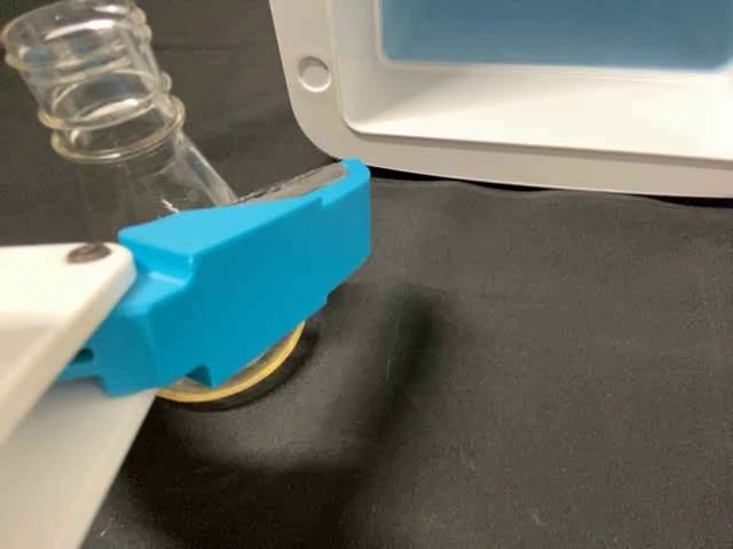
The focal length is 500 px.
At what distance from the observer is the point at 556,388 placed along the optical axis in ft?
0.63

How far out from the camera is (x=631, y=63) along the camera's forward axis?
298mm

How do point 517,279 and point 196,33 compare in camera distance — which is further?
point 196,33

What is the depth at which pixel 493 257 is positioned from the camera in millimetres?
242

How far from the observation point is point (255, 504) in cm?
17.3

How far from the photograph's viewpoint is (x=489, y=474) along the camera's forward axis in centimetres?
17.3

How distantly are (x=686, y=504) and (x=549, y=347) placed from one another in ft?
0.22

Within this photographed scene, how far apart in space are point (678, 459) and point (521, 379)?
0.06 m

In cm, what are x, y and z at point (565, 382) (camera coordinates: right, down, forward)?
(7.8, 4.1, 19.4)

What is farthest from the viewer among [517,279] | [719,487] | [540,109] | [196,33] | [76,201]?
[196,33]

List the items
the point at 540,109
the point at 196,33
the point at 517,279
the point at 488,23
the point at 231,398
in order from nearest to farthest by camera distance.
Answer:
the point at 231,398 < the point at 517,279 < the point at 540,109 < the point at 488,23 < the point at 196,33

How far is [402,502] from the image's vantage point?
6.66 inches

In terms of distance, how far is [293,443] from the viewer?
0.613 ft

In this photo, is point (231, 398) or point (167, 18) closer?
point (231, 398)

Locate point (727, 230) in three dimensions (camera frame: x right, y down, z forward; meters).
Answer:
(0.173, -0.021, 0.238)

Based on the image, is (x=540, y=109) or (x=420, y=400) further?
(x=540, y=109)

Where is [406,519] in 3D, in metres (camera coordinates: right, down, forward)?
(0.015, 0.081, 0.165)

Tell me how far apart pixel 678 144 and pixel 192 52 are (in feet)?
1.28

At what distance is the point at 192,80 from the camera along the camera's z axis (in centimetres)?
40.9

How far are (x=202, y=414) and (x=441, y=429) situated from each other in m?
0.09

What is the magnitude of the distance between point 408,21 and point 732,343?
275 mm

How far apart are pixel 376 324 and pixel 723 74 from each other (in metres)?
0.24

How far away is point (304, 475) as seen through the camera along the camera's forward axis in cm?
17.8
